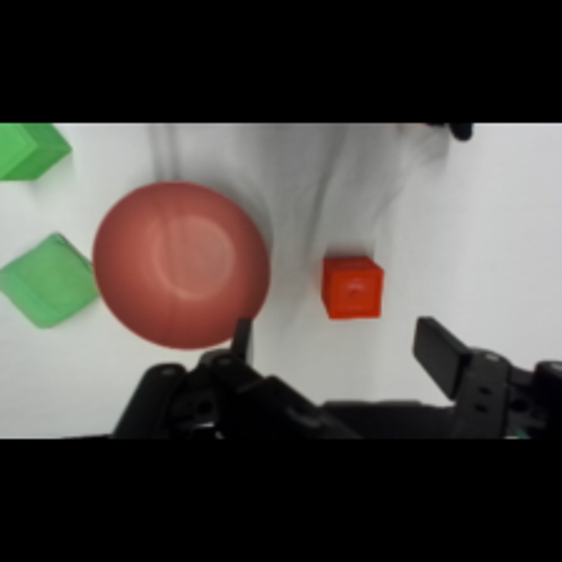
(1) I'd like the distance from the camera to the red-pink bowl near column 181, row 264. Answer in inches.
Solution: About 13.9 inches from the camera.
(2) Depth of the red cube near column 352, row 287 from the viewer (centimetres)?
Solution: Roughly 31.9 centimetres.
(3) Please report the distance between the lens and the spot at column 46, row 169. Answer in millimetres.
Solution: Approximately 318 millimetres.
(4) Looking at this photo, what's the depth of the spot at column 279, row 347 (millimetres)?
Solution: Roughly 395 millimetres.
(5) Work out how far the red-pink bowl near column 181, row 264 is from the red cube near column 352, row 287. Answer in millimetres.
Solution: Estimated: 196 millimetres.
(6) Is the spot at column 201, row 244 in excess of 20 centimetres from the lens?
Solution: yep
